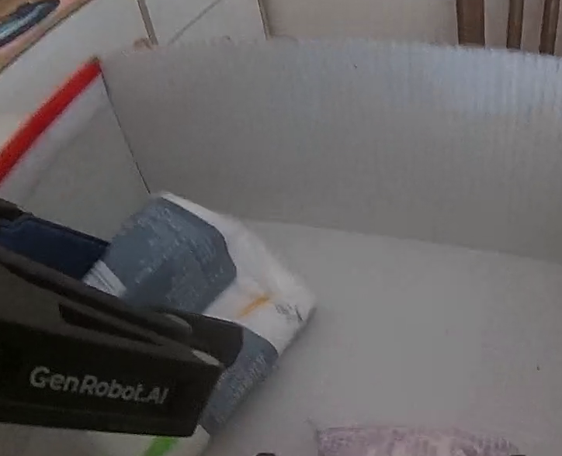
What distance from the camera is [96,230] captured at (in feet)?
0.939

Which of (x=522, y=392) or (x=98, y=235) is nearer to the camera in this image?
(x=522, y=392)

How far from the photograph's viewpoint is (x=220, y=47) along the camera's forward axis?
0.786 ft

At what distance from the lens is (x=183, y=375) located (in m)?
0.116

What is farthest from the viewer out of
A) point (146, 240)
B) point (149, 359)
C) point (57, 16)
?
point (57, 16)

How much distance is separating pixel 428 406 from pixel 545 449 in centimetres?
4.9

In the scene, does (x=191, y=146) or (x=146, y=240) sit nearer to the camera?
(x=146, y=240)

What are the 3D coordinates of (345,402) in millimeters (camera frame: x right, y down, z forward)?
(25, 69, 224)

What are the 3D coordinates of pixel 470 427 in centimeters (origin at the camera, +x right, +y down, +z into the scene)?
(7.2, 7.6, 20.4)

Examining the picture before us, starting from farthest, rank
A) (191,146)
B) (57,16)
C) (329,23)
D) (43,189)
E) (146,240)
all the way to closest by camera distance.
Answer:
(329,23), (57,16), (191,146), (43,189), (146,240)

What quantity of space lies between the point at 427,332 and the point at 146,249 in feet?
0.400

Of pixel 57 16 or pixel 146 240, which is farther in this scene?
pixel 57 16

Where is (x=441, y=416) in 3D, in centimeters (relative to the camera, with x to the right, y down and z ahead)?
(6.1, 7.3, 21.0)

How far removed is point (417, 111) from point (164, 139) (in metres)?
0.130

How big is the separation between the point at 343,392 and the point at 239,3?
858mm

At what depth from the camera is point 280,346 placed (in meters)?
0.236

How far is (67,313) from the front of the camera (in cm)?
10.5

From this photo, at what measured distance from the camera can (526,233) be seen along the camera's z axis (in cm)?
24.5

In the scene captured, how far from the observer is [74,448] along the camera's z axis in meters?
0.235

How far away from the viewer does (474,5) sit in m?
0.798

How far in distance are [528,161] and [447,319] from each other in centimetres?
7.7

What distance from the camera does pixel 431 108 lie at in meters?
0.220

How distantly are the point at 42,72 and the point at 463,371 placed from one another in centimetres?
57.6
